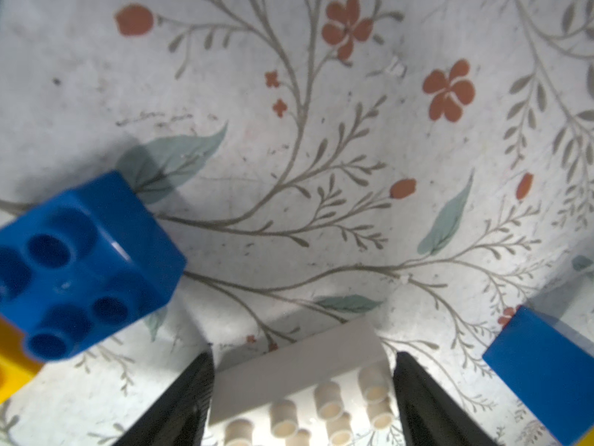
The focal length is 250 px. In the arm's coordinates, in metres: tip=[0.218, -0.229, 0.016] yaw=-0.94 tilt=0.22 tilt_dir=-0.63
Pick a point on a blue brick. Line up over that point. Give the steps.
Blue brick: at (82, 265)
Going straight down, the gripper lands at: (301, 364)
Gap right in the picture ≈ -0.051 m
Gap up in the picture ≈ 0.054 m
Picture right, in the arm's axes = (cos(yaw), sin(yaw)) = (cos(-0.94), sin(-0.94)) = (0.590, -0.808)
Picture up, in the arm's axes = (-sin(yaw), cos(yaw)) = (0.808, 0.590)
Move = gap right * picture right + gap up * picture up = -0.051 * (0.590, -0.808) + 0.054 * (0.808, 0.590) = (0.014, 0.073) m
New position = tip + move = (0.218, -0.229) + (0.014, 0.073) = (0.232, -0.156) m
Length of the move = sqrt(0.014^2 + 0.073^2) = 0.074 m
Lined up to begin with (within 0.02 m)? 0.074 >= 0.02, so no
